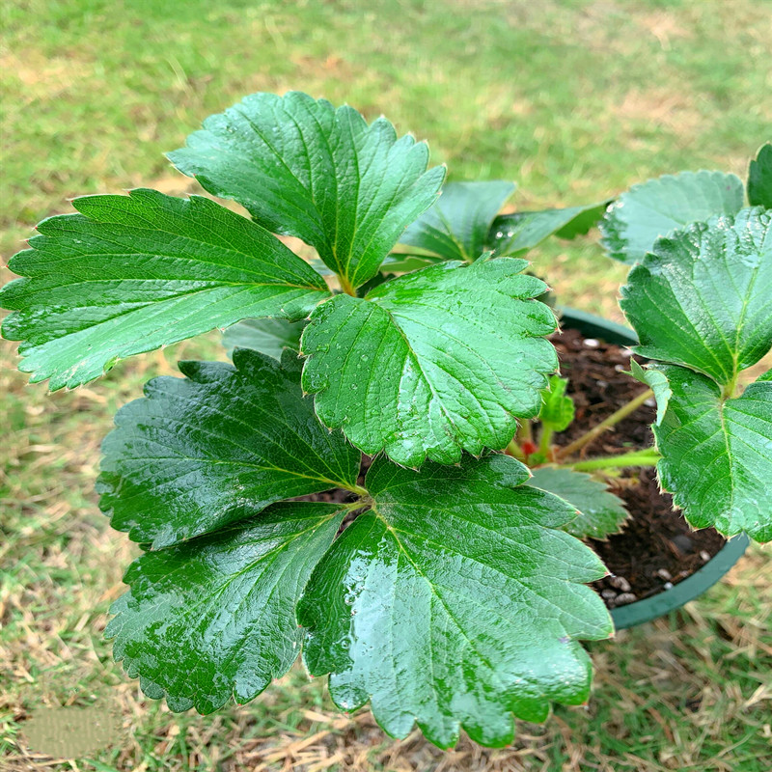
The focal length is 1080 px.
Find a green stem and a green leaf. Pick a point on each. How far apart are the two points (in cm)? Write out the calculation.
Green stem: at (604, 425), depth ≈ 37.8 cm
Green leaf: at (454, 602), depth ≈ 29.2 cm
Gap in the image plane ≈ 7.3 cm
Depth gap = 37.8 - 29.2 = 8.6 cm
Straight-line distance = sqrt(gap in the image plane^2 + depth gap^2) = sqrt(7.3^2 + 8.6^2) = 11.3 cm
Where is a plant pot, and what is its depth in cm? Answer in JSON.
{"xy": [701, 574], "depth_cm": 38.0}
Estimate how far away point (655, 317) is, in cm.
31.8
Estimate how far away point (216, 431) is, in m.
0.322
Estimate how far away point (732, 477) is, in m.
0.295
